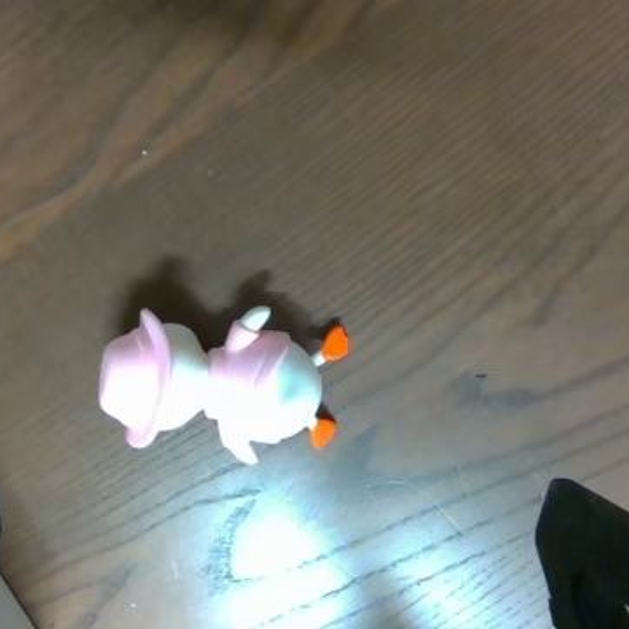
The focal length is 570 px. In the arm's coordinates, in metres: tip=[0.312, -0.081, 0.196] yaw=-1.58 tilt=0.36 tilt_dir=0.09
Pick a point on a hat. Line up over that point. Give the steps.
Hat: pixel (137, 355)
Spot straight below the gripper: (274, 361)
Offset right in the image ≈ -0.063 m
Offset up in the image ≈ 0.002 m
Image right, in the arm's axes = (cos(yaw), sin(yaw)) = (cos(-1.58), sin(-1.58)) = (-0.009, -1.000)
Image up, in the arm's axes = (-sin(yaw), cos(yaw)) = (1.000, -0.009)
Move = offset right · image right + offset up · image up = -0.063 · (-0.009, -1.000) + 0.002 · (1.000, -0.009) = (0.003, 0.063) m
Target = tip + move = (0.312, -0.081) + (0.003, 0.063) = (0.315, -0.018) m
Distance to move = √(0.003² + 0.063²) = 0.063 m
Lined up already (within 0.02 m)? 0.063 ≥ 0.02, so no
